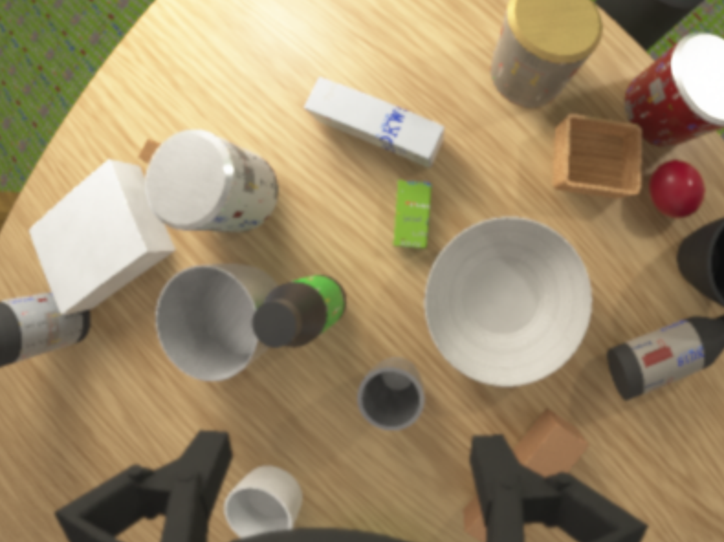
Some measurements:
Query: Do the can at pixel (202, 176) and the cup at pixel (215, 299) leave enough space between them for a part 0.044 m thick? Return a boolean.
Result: False
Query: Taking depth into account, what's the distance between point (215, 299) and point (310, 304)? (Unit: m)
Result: 0.152
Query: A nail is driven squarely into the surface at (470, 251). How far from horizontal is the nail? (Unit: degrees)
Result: 47
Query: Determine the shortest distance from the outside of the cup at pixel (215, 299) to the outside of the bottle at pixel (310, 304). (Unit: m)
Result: 0.007
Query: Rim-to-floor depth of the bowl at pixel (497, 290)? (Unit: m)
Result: 0.040
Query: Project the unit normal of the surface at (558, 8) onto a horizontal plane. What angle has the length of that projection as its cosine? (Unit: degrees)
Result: 90
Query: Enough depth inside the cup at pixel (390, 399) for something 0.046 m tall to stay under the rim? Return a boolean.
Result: True
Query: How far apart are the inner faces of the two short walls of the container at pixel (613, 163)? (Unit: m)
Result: 0.061
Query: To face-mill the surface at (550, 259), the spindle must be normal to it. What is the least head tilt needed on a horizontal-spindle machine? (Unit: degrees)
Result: 46
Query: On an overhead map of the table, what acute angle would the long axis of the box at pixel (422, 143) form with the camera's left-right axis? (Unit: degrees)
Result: 24
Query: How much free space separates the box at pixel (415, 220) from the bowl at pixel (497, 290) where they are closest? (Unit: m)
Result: 0.022
